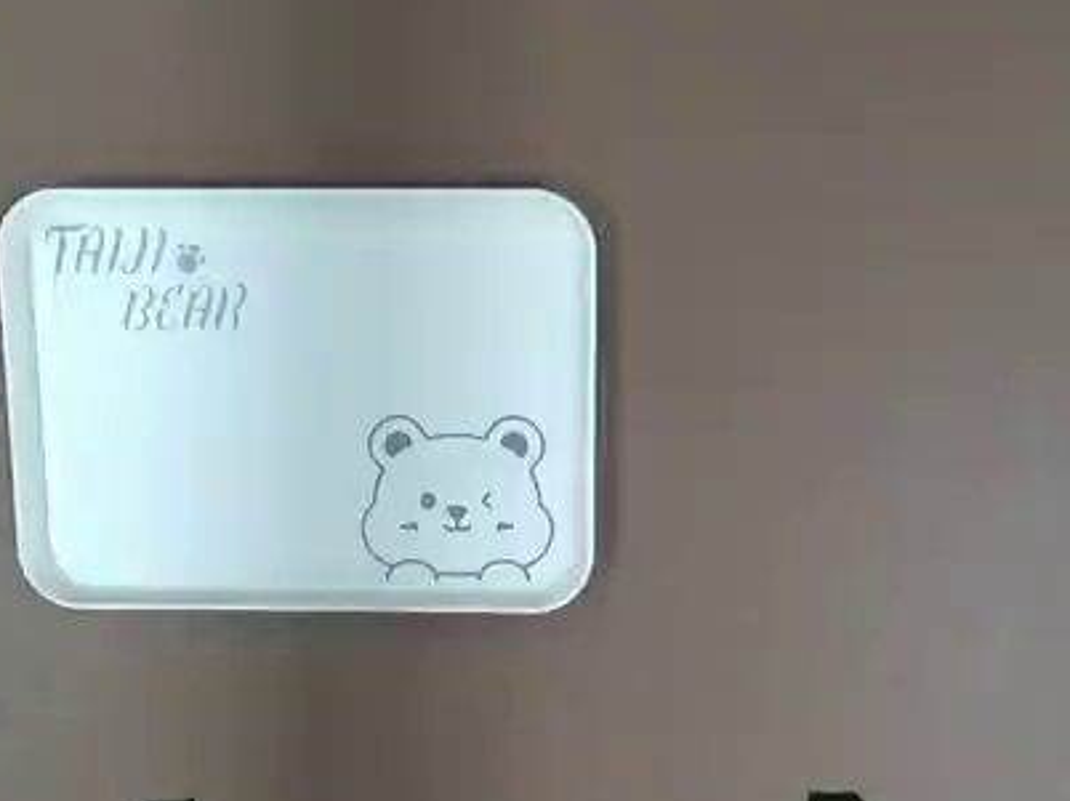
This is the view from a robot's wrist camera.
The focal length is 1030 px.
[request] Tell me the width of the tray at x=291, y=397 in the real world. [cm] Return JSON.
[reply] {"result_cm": 22.2}
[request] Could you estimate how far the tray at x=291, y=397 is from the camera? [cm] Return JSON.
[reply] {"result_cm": 54.4}
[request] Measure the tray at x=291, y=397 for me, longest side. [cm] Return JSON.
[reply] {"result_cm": 31.2}
